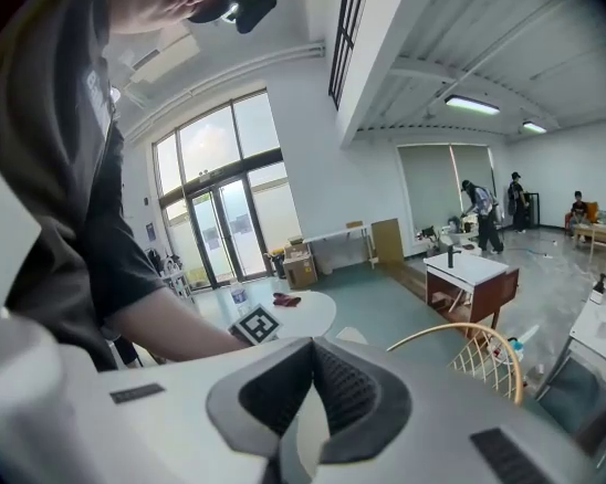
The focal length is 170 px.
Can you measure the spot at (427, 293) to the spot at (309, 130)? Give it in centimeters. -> approximately 329.6 cm
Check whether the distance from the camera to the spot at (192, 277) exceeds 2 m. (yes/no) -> yes
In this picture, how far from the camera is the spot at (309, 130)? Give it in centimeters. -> approximately 295.8 cm
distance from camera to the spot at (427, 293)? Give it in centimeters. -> approximately 132.3 cm
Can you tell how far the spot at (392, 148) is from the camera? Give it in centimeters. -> approximately 295.2 cm
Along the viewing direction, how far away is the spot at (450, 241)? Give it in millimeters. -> approximately 2614 mm
